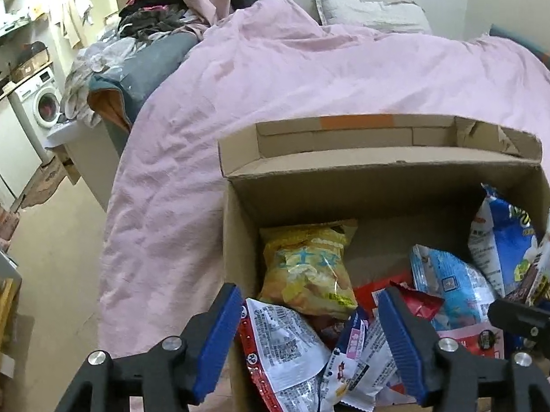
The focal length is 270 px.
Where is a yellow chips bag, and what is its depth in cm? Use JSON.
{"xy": [308, 264], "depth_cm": 19.9}
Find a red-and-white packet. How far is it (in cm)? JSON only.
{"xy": [281, 358], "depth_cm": 15.1}
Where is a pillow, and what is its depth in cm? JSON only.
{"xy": [370, 13], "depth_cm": 108.8}
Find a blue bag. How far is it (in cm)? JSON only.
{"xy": [499, 242], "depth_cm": 18.4}
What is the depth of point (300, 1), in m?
1.11
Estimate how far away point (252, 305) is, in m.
0.15
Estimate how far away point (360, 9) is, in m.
1.09
